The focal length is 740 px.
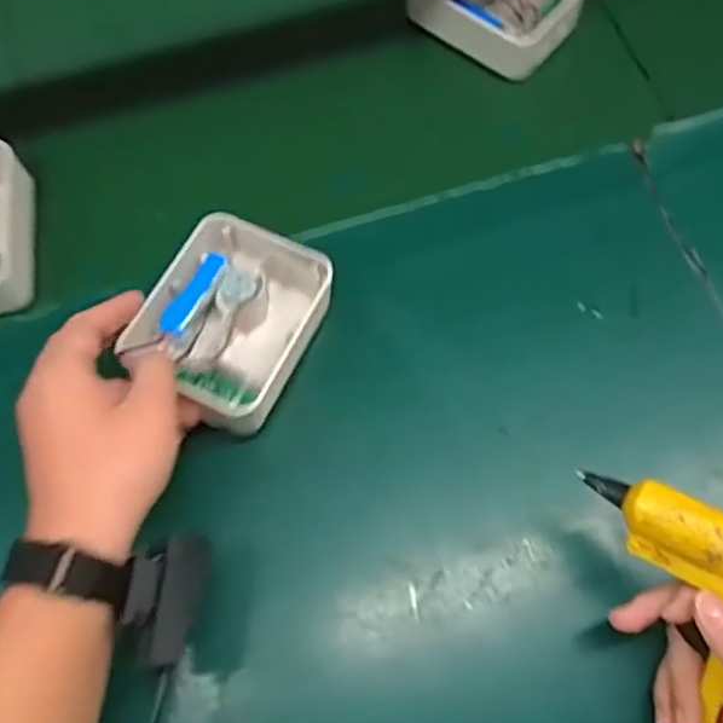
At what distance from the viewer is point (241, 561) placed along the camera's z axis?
0.460 m

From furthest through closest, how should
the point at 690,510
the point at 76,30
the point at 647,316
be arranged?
the point at 76,30
the point at 647,316
the point at 690,510

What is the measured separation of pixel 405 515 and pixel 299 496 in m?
0.070

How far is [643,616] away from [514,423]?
0.494ft

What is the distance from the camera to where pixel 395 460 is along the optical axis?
1.605 feet

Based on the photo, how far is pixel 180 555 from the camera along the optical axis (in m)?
0.405

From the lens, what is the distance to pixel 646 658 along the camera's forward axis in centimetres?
41.5

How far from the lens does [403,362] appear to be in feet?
1.661

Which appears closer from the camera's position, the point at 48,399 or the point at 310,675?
the point at 48,399

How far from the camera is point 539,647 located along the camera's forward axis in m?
0.437

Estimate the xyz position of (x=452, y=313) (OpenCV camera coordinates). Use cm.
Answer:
(6.4, -3.3, 52.0)

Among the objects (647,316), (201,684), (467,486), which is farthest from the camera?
(647,316)

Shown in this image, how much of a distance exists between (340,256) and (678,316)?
24.6 centimetres

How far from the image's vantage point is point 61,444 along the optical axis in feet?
1.294

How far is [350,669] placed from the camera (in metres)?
0.444

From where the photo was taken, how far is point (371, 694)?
439mm

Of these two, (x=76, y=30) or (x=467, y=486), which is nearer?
(x=467, y=486)

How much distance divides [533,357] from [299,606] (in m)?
0.229

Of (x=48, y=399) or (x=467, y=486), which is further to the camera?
(x=467, y=486)

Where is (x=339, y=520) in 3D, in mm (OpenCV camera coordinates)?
(-14, 103, 476)

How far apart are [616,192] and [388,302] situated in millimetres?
201

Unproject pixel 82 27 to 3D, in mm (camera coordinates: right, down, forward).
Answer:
(-286, -343, 790)

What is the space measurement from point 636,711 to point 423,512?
0.167 meters
